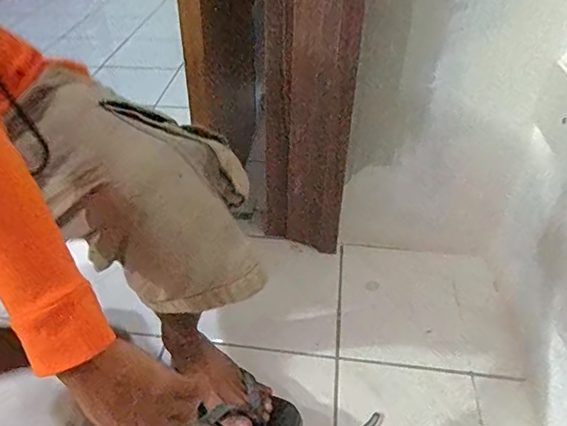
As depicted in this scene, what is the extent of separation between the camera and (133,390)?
1.397 ft

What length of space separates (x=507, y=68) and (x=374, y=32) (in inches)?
8.89

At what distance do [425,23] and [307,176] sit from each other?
346mm

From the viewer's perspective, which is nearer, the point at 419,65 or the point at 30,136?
the point at 30,136

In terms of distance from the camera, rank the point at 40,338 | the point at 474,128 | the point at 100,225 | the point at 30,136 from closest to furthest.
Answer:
the point at 40,338, the point at 100,225, the point at 30,136, the point at 474,128

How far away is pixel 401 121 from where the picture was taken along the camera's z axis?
92.4cm

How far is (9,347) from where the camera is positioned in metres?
0.619

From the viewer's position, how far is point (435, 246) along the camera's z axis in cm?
106.9

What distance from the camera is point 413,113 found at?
913 mm

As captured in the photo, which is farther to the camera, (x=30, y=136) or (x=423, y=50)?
(x=423, y=50)

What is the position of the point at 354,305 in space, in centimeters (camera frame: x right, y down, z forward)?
(13.4, 17.7, 96.5)

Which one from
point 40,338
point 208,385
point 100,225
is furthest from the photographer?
point 208,385

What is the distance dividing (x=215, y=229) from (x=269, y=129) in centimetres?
53.0

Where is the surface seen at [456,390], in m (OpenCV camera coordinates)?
(0.274, 0.283, 0.814)

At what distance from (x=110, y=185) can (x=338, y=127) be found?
558mm

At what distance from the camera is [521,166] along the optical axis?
941 millimetres

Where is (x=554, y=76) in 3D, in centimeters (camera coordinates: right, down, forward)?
(41.8, -20.9, 85.0)

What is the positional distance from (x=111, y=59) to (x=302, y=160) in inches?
52.06

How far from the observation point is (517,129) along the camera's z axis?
2.976 feet

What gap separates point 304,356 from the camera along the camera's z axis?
850 millimetres

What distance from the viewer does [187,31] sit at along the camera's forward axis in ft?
2.750

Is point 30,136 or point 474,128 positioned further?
point 474,128

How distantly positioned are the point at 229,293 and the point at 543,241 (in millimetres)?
556
